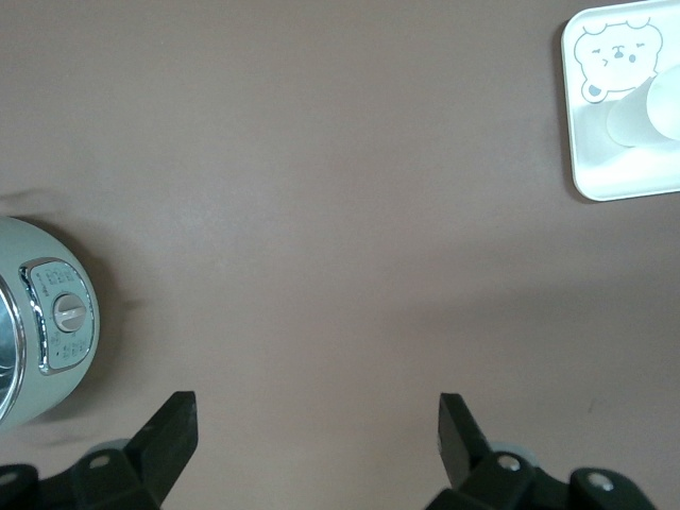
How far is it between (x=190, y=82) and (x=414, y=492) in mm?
584

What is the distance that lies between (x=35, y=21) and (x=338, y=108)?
14.81 inches

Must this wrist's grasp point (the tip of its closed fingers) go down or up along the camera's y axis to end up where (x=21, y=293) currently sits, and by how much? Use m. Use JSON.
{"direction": "up", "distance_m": 0.029}

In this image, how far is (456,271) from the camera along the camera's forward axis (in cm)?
50.6

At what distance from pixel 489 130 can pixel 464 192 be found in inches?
3.15

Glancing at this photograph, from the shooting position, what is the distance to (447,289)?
1.665ft

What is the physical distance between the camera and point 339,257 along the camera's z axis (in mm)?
506

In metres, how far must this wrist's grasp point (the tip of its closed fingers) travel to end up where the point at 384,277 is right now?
0.351

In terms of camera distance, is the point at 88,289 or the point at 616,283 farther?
the point at 616,283

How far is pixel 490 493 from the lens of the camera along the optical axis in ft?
0.305

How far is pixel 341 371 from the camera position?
0.517 metres

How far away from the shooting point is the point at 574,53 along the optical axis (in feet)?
1.585

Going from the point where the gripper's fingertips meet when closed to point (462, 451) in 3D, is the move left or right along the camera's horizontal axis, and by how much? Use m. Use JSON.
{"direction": "right", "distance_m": 0.044}

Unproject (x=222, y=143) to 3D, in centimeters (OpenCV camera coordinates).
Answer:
(-14.6, -14.0, 49.8)

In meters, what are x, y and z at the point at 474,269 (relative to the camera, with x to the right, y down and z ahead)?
(0.161, 0.012, 0.505)

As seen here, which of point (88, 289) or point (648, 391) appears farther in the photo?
point (648, 391)

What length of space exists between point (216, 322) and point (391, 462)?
0.286 metres

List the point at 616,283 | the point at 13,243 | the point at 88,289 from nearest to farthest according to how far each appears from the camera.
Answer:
the point at 13,243
the point at 88,289
the point at 616,283

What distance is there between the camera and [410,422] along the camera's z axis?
52.0 centimetres

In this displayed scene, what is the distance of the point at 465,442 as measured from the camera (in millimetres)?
116

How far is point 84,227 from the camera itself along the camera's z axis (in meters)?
0.508

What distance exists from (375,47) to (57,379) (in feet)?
1.695

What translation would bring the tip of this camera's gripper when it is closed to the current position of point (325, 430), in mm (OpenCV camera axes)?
(-12, 156, 358)

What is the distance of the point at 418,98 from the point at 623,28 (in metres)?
0.253

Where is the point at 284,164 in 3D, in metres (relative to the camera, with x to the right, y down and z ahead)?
(-0.072, -0.116, 0.499)

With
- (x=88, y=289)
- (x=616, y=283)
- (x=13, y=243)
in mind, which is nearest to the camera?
(x=13, y=243)

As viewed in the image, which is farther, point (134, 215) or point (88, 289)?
point (134, 215)
